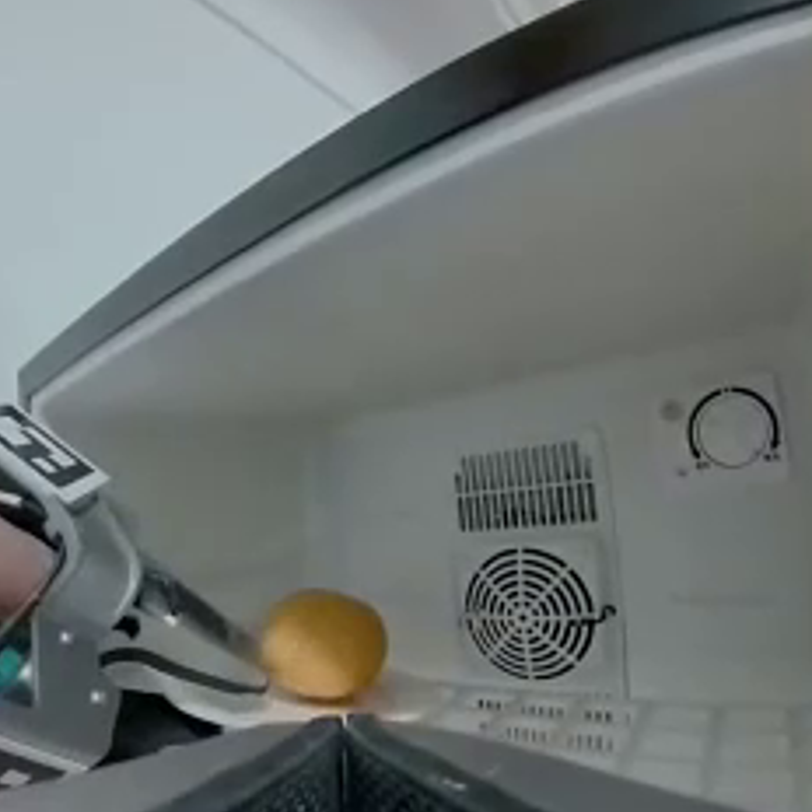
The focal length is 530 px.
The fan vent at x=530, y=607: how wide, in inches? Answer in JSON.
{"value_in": 3.1}
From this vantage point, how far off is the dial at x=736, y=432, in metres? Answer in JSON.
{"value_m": 0.224}
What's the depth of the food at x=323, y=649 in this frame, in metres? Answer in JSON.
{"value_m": 0.248}
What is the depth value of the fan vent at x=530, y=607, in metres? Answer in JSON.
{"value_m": 0.284}
